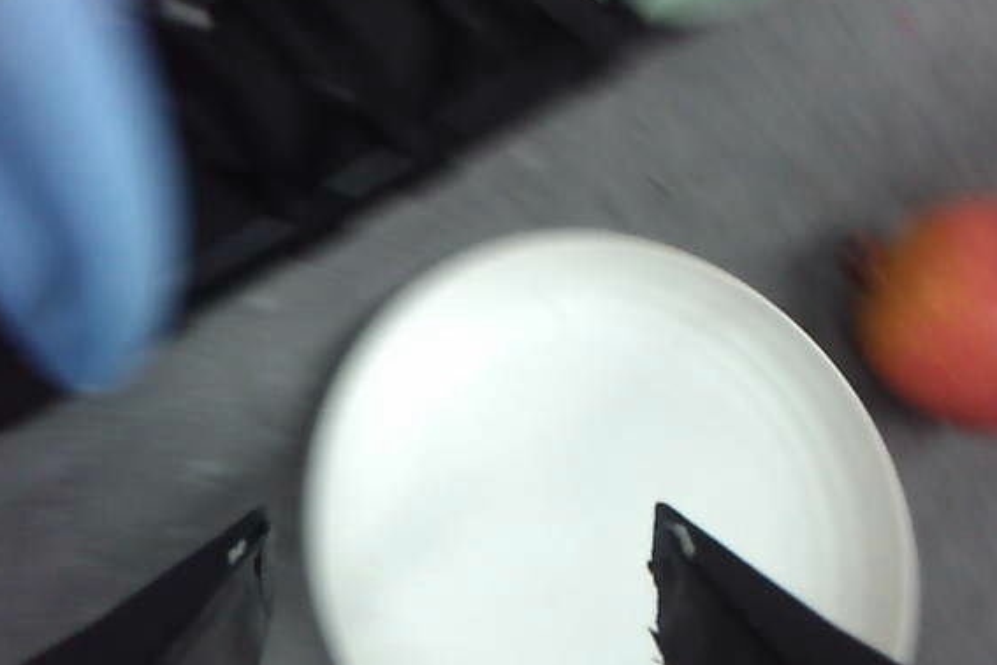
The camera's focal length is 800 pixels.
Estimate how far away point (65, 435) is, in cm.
28.3
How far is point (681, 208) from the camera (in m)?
0.340
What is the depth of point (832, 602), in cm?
29.2
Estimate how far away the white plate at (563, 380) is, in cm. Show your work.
Real size: about 21.5 cm
Edge pixels: (308, 497), (902, 497)
Size in pixels = 902 - 308 = 594 px
Depth = focal length * real size / size in pixels = 800 * 21.5 / 594 = 29.0 cm
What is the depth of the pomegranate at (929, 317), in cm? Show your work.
Real size: about 7.3 cm
Edge pixels: (929, 213), (929, 412)
Size in pixels = 412 - 213 = 199 px
Depth = focal length * real size / size in pixels = 800 * 7.3 / 199 = 29.3 cm
